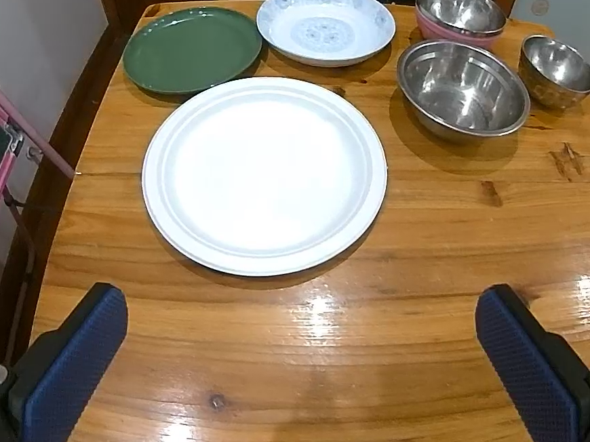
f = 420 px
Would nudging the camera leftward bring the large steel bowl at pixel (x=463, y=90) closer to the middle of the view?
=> no
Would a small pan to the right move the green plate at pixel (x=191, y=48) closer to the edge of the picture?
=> yes
